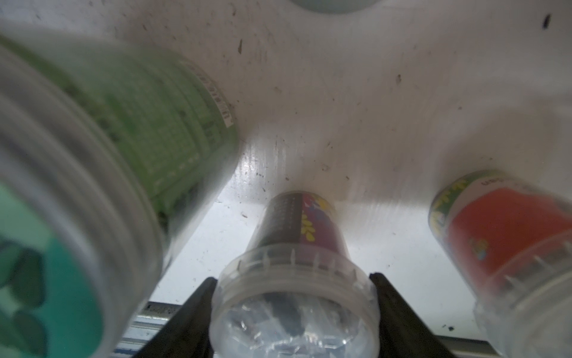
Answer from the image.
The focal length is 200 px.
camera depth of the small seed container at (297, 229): 3.3 inches
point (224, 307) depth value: 2.5 inches
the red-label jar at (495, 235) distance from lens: 3.4 inches
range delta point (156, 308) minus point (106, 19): 3.7 inches
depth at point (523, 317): 2.8 inches
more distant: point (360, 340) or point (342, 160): point (342, 160)
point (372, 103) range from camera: 4.0 inches
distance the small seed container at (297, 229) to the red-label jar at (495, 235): 3.3 inches
